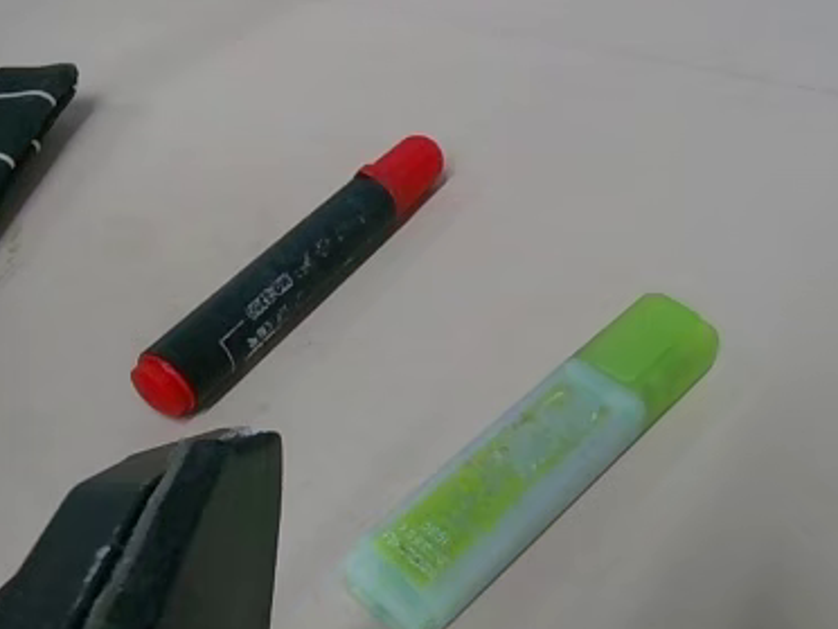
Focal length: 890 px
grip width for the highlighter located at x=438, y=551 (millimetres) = 22
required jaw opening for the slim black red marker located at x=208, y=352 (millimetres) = 17
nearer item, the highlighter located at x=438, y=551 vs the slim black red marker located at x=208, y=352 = highlighter
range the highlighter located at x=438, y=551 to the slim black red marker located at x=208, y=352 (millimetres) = 73
